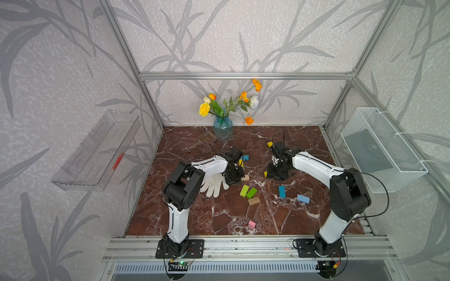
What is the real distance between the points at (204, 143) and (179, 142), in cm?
16.8
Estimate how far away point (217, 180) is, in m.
0.964
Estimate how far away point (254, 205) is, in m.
0.877
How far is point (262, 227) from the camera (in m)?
0.813
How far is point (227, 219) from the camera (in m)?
0.836
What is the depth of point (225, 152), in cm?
108.8
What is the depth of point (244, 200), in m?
0.895
